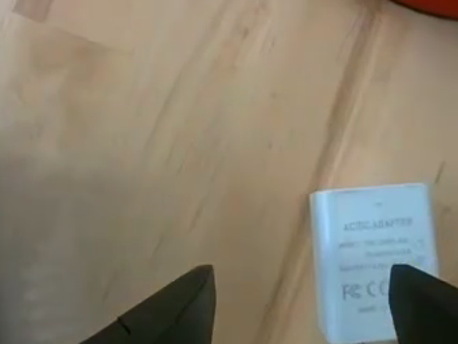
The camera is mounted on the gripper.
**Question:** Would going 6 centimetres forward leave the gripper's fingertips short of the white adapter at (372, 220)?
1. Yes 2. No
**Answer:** 2. No

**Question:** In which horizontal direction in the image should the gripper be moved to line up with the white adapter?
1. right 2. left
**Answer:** 1. right

